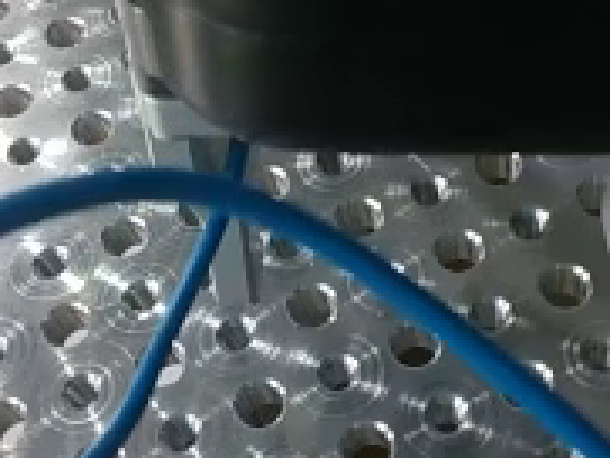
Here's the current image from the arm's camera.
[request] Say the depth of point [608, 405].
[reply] about 16.5 cm
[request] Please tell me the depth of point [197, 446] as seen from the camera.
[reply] about 17.3 cm
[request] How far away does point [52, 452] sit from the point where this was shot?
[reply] about 17.6 cm
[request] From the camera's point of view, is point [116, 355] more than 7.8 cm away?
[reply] yep
